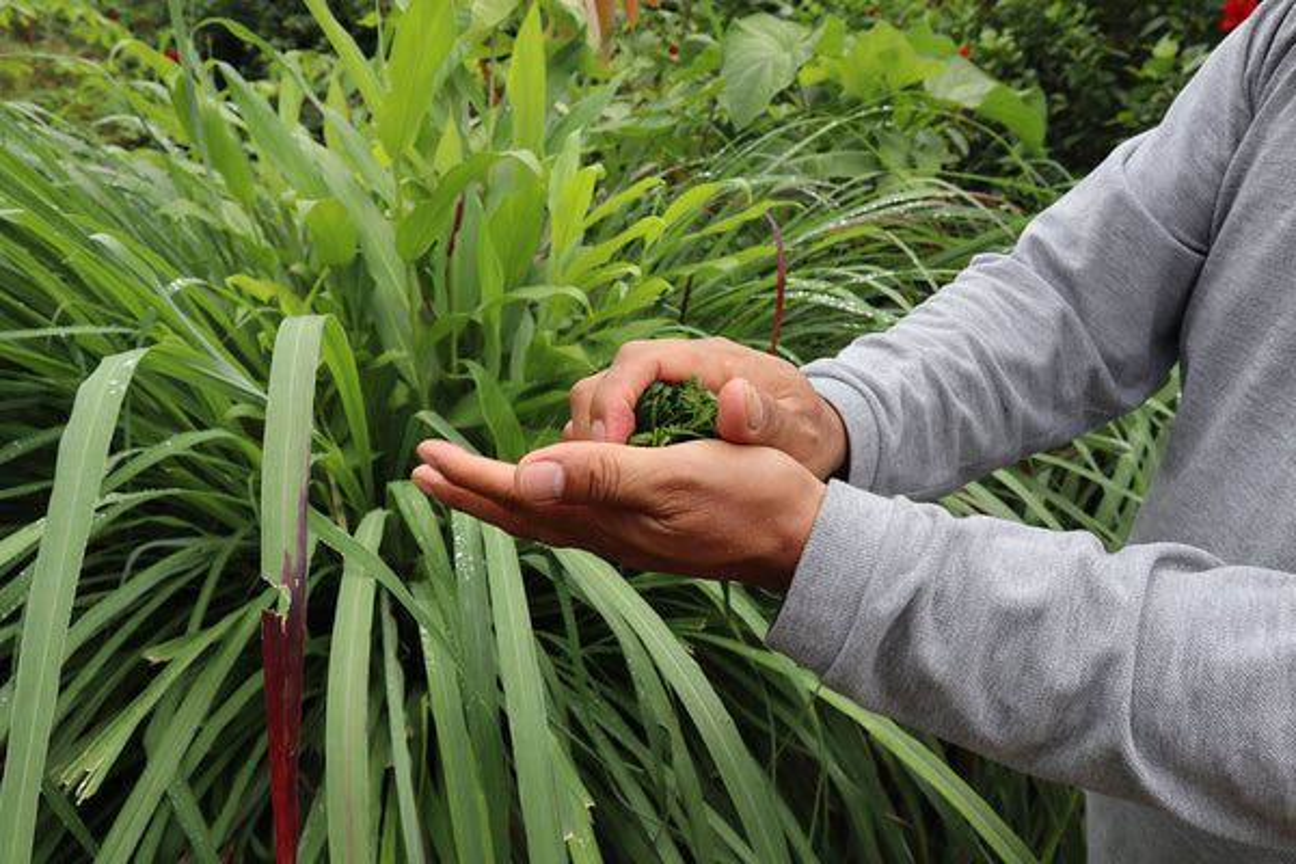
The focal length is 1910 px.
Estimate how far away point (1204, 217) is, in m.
0.993
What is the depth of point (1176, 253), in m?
0.991
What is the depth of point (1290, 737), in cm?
73.1
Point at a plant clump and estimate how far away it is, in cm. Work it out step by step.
Position in the image: (675, 413)
Endpoints: (636, 426), (718, 402)
Span in the image = sqrt((718 - 636)^2 + (426 - 402)^2) = 85 px
True span ≈ 4.0 cm
Depth = focal length * true span / span in the image = 1910 * 4.0 / 85 = 89.9 cm
